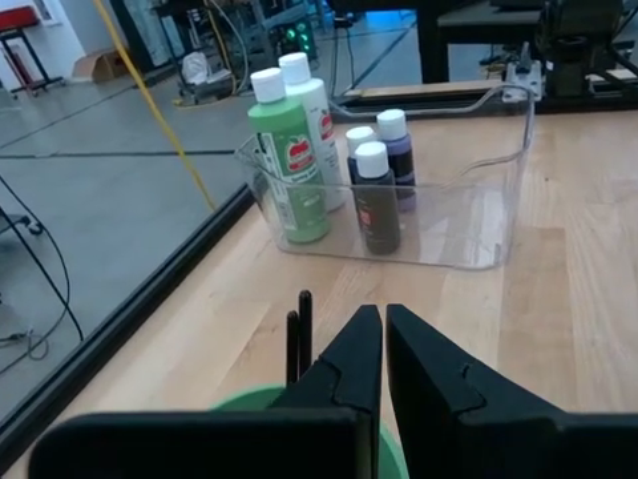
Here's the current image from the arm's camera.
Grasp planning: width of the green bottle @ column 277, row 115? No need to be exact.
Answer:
About 4 centimetres
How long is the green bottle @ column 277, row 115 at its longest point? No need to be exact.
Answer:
About 15 centimetres
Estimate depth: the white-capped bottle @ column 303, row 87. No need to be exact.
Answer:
About 40 centimetres
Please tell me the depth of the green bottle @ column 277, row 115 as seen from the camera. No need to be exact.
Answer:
About 36 centimetres
